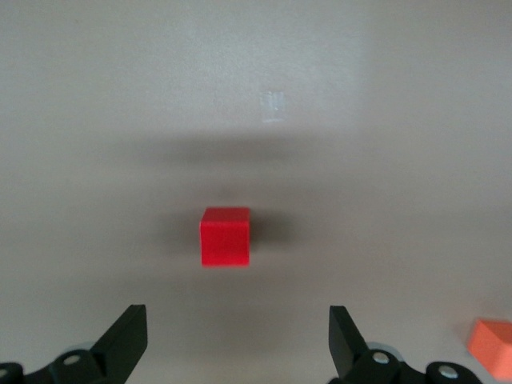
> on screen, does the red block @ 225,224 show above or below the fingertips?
above
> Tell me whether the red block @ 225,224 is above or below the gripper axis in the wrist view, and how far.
0.8 inches up
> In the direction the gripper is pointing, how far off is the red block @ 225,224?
5.8 inches
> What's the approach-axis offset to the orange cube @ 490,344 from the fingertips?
8.5 inches
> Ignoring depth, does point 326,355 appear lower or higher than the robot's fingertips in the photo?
lower
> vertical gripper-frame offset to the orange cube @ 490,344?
5.8 inches down
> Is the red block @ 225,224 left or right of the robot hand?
left
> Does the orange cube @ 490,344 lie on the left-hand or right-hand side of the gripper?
right
